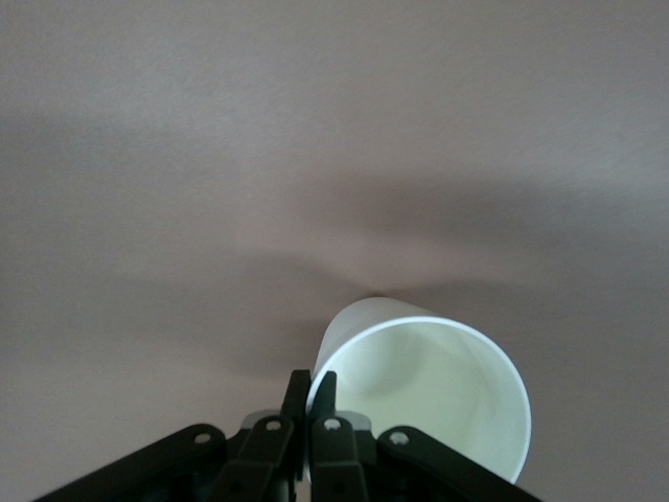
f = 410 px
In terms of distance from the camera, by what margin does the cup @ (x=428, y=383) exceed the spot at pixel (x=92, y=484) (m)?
0.112 m
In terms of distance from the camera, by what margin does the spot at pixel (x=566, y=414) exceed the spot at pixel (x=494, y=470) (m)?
0.084 m
